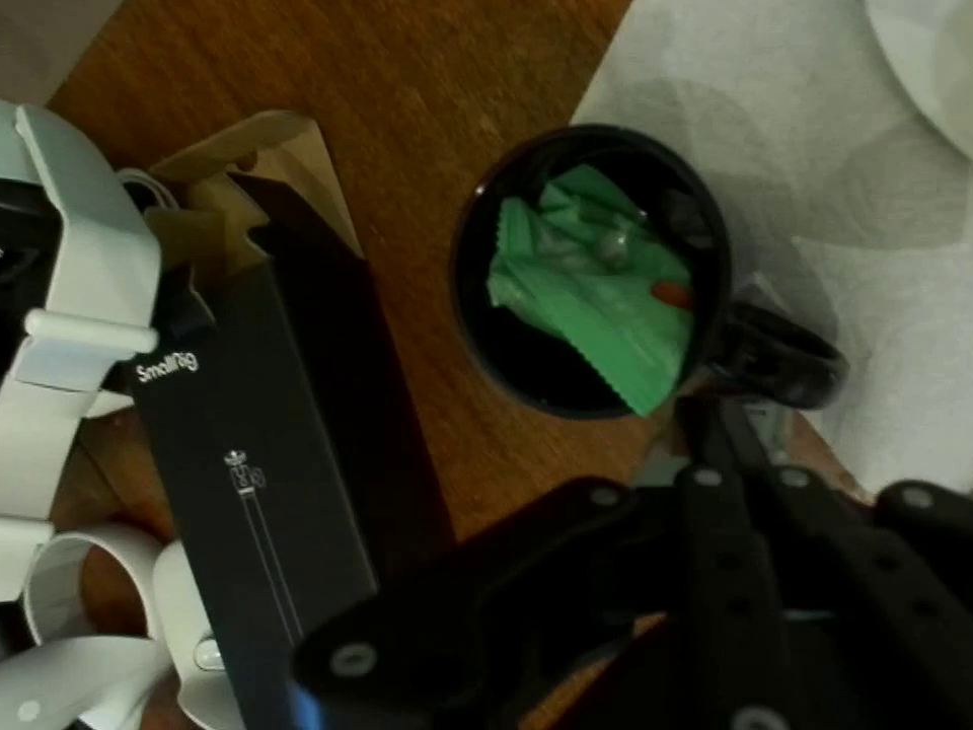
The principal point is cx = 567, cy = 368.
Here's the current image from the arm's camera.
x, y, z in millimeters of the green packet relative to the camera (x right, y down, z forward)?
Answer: [6, -19, 214]
